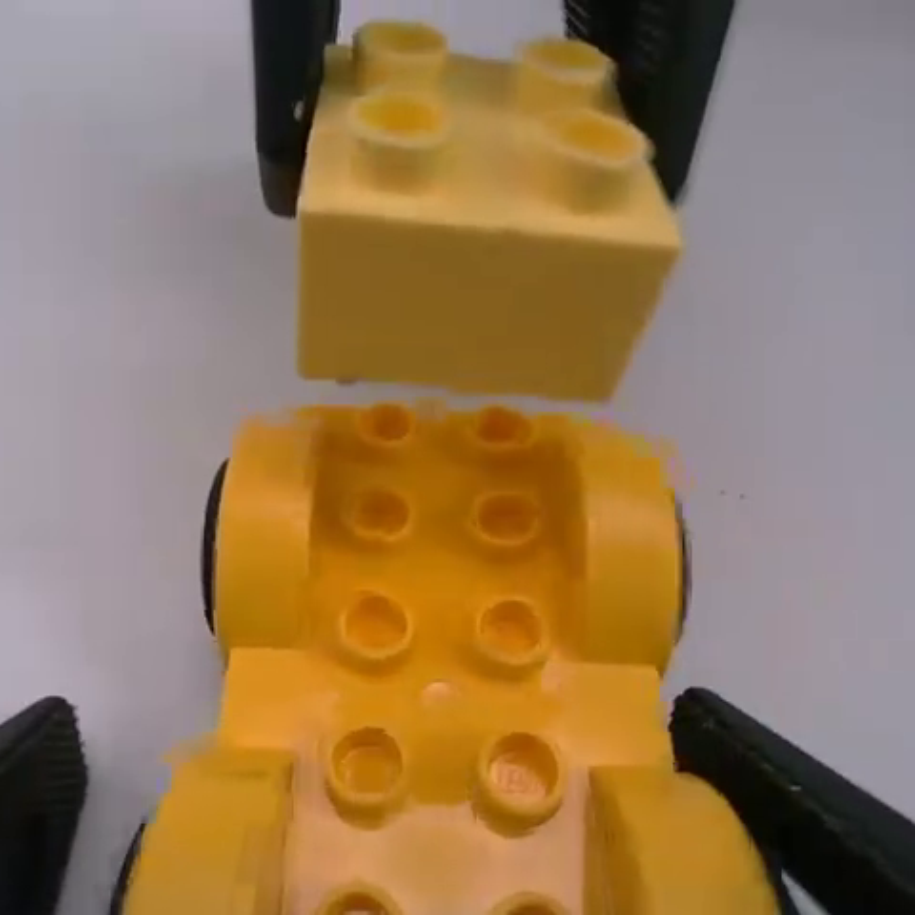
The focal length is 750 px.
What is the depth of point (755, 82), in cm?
23.6
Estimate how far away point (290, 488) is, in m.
0.090
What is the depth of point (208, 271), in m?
0.171
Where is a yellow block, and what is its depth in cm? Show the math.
Pixel: (492, 239)
Edge pixels: (299, 194), (677, 229)
Apparent size = √((677 − 299)² + (229 − 194)²) = 380 px
Actual size ≈ 3.1 cm
Depth = focal length × actual size ÷ apparent size = 750 × 3.1 ÷ 380 = 6.1 cm
